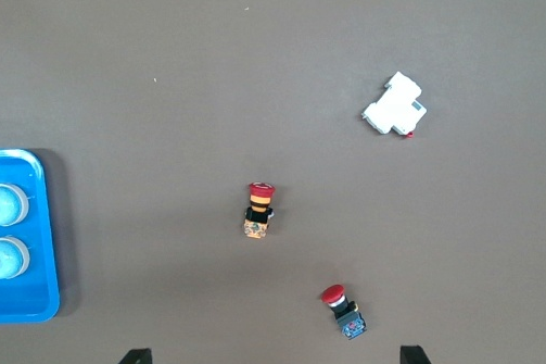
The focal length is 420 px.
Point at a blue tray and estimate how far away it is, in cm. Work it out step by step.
Location: (27, 298)
Opposite edges: (2, 150), (7, 322)
Span in the image = sqrt((7 - 2)^2 + (322 - 150)^2) = 172 px
True span: about 26.0 cm
Depth = focal length * true span / span in the image = 420 * 26.0 / 172 = 63.5 cm
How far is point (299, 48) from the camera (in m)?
0.601
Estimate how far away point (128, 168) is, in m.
0.631
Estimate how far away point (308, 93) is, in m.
0.611
